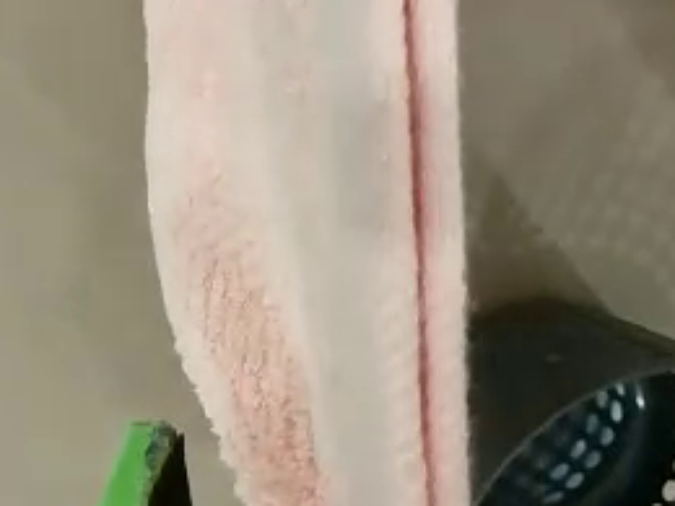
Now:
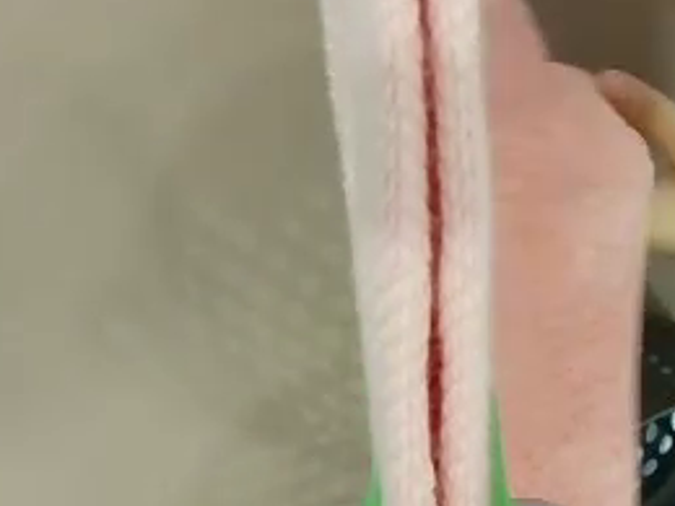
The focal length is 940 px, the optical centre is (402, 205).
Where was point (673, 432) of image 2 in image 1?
[614, 423]
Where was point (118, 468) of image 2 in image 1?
[68, 477]
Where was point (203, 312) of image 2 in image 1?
[146, 320]
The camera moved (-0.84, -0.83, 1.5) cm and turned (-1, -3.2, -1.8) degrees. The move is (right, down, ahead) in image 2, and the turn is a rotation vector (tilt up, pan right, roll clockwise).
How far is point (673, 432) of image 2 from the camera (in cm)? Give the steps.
In image 1: (614, 423)
Lens distortion: too large to triangulate
Estimated depth ~ 63.2 cm
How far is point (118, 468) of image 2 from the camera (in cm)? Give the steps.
In image 1: (68, 477)
Lens distortion: too large to triangulate
Estimated depth ~ 57.3 cm
